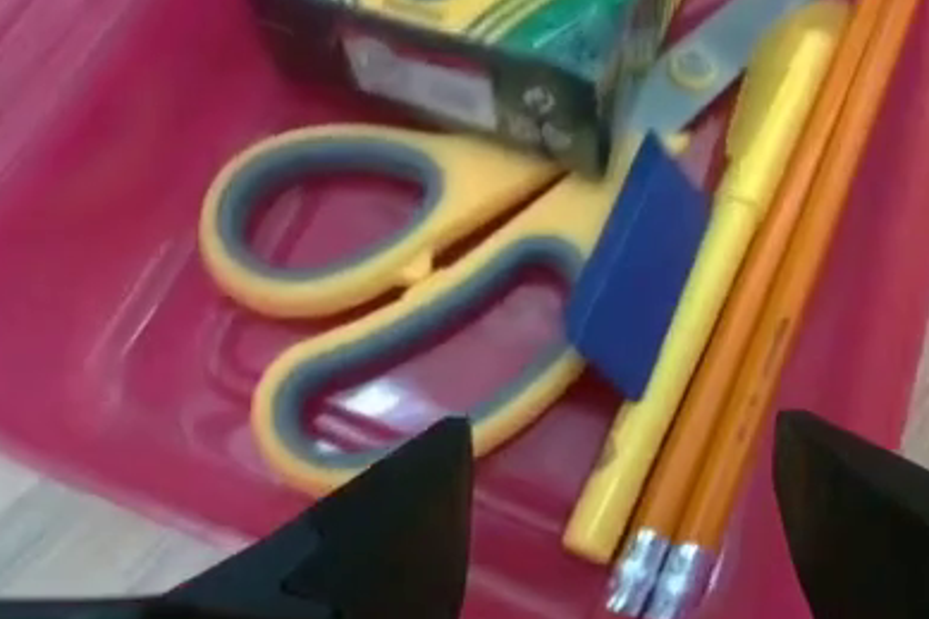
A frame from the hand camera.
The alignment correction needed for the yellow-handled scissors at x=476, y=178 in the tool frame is 2.5cm left and 2.8cm up.
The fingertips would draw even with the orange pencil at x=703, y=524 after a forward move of 1.7cm.
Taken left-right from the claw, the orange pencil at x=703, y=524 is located 1.6cm right.
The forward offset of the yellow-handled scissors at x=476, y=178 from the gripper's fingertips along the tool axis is 5.6cm.
